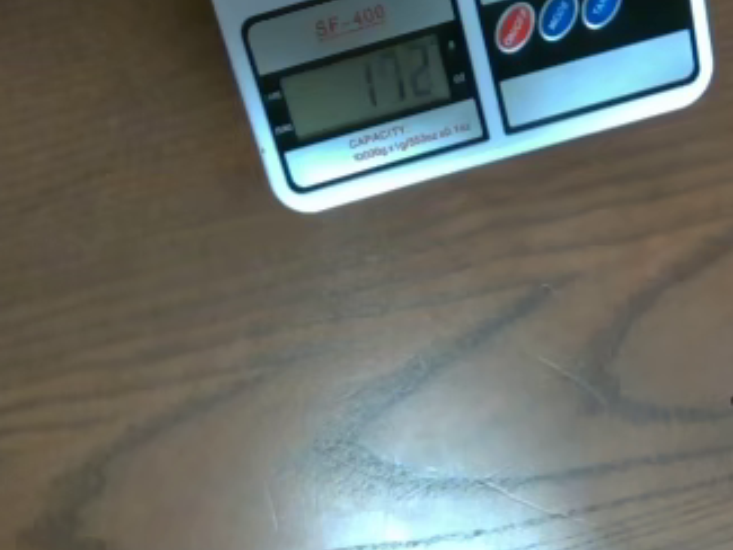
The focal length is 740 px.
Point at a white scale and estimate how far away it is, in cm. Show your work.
Location: (427, 68)
Opposite edges: (240, 84), (707, 84)
Span in pixels = 707 − 240 = 467 px
Physical span ≈ 15.3 cm
Distance = focal length × physical span ÷ span in pixels = 740 × 15.3 ÷ 467 = 24.2 cm
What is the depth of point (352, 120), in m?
0.24
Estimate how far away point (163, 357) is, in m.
0.26
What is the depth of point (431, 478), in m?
0.28
